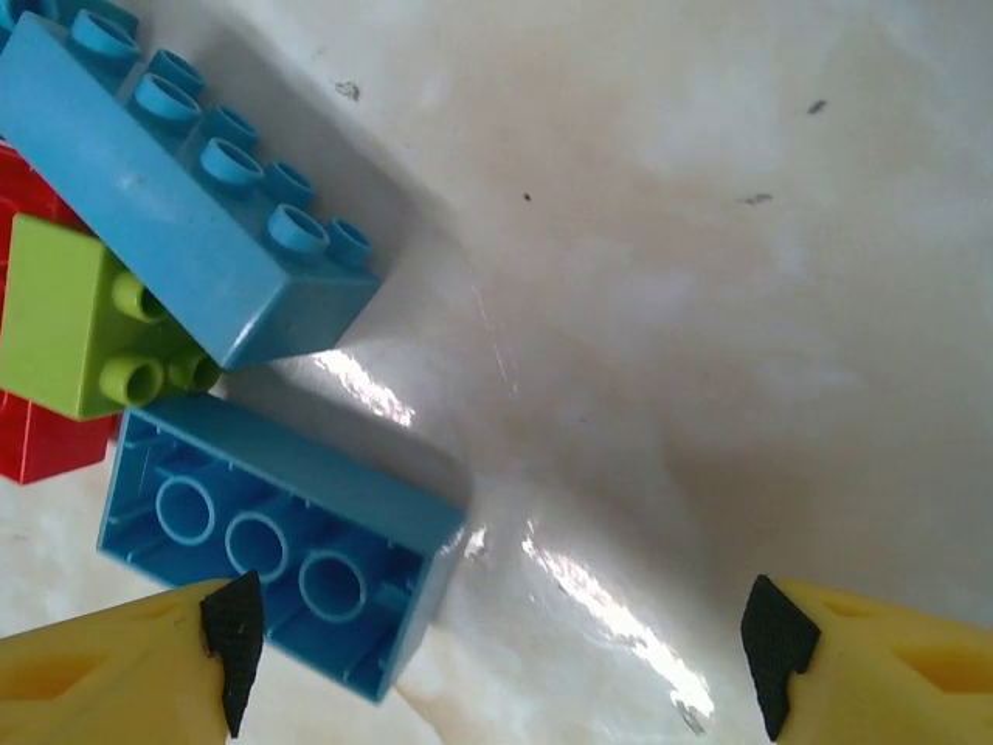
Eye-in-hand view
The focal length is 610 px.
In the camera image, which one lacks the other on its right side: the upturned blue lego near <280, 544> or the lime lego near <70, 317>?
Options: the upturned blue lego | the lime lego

the upturned blue lego

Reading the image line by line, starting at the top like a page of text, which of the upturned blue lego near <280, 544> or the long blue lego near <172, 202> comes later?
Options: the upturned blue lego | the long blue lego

the upturned blue lego

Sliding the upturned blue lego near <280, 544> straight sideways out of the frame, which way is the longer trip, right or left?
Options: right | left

right

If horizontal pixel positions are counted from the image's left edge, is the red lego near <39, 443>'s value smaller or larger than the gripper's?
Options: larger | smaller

smaller

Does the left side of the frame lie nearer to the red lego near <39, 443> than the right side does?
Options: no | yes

yes

